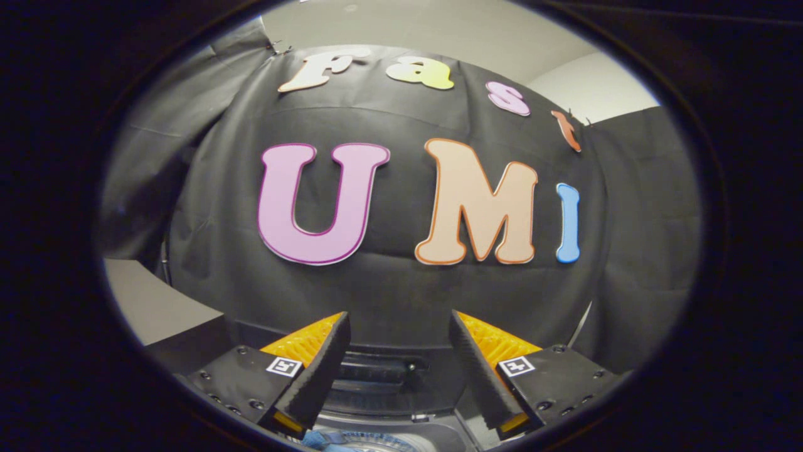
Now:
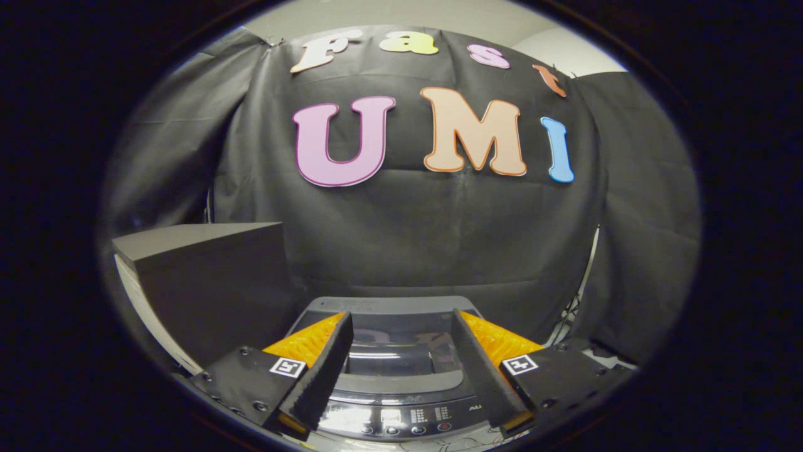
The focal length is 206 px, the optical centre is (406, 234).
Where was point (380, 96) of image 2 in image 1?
[371, 145]
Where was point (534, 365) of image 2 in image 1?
on the gripper
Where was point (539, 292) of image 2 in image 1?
hidden
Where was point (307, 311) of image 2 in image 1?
hidden
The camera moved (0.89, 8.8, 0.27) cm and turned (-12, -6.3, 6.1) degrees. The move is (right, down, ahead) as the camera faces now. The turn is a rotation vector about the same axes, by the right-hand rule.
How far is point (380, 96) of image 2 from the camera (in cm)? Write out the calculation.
Same point in image 1: (371, 145)
Lens distortion: too large to triangulate
Depth by eye ≈ 45.8 cm
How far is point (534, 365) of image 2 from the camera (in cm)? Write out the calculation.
Same point in image 1: it moves with the camera, so can't triangulate
Depth by eye ≈ 5.5 cm
